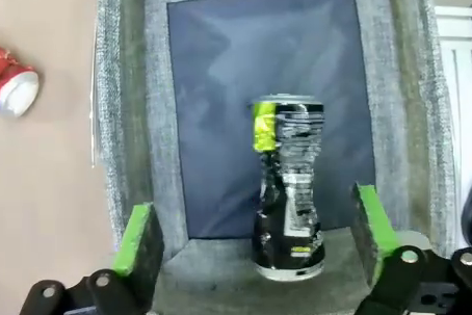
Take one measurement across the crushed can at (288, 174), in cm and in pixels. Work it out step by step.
Actual span: about 12.9 cm
Edge pixels: (288, 95), (288, 281)
Span in pixels = 281 - 95 = 186 px
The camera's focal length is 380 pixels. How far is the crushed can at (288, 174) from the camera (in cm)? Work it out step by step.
Distance from the camera = focal length * actual span / span in pixels = 380 * 12.9 / 186 = 26.4 cm
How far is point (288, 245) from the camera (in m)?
0.244
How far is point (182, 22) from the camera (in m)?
0.308
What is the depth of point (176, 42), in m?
0.308
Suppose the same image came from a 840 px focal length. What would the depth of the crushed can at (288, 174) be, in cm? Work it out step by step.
Distance from the camera = focal length * actual span / span in pixels = 840 * 12.9 / 186 = 58.3 cm
